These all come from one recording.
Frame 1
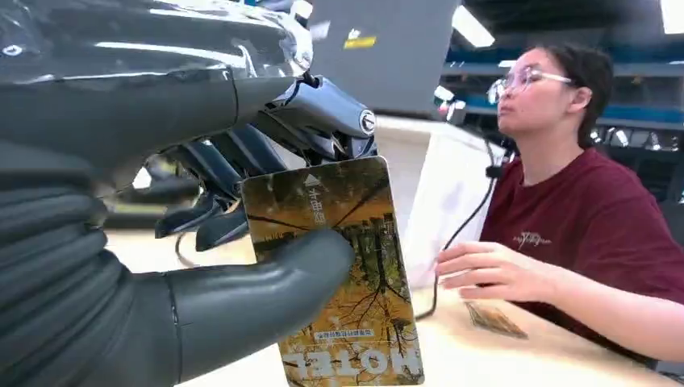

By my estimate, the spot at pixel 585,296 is 39.3 centimetres from the camera.
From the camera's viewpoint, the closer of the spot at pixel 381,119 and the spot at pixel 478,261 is the spot at pixel 478,261.
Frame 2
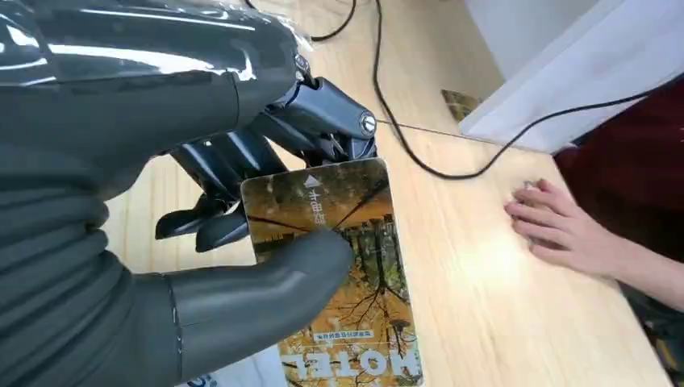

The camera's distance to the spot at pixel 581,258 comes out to 40.3 centimetres.
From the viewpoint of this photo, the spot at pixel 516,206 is 42.1 centimetres away.
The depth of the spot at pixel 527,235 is 41.2 centimetres.
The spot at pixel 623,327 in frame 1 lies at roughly 38.7 centimetres from the camera.
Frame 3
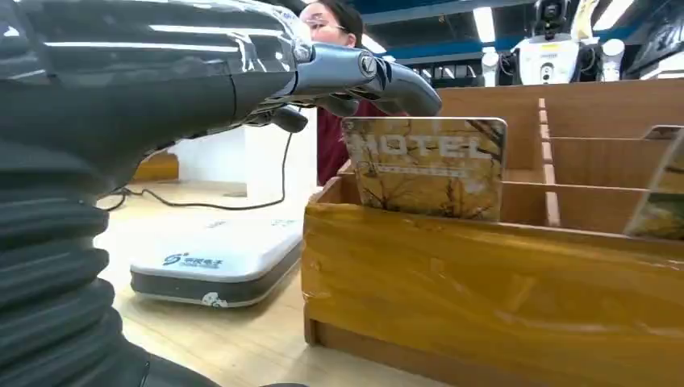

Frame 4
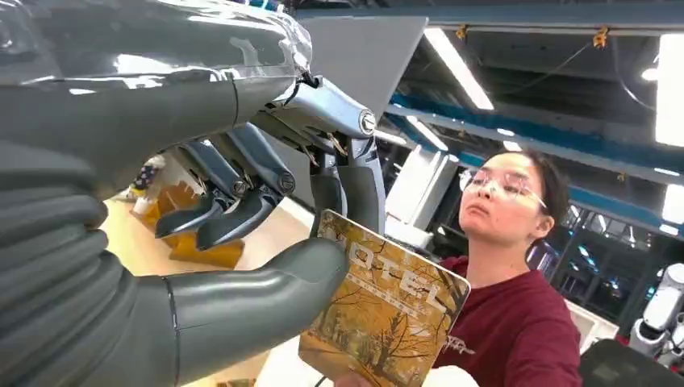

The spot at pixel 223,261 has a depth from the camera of 77.0 centimetres.
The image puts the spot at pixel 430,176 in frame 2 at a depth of 38.5 centimetres.
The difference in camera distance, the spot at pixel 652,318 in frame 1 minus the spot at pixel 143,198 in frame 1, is -17.3 centimetres.
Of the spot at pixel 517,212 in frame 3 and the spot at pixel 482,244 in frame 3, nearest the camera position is the spot at pixel 482,244 in frame 3.
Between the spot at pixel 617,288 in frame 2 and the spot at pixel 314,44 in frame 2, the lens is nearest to the spot at pixel 314,44 in frame 2.
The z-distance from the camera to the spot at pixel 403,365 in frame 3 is 15.1 centimetres.
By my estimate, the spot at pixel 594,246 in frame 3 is 11.1 centimetres from the camera.
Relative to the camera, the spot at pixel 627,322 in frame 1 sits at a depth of 38.5 centimetres.
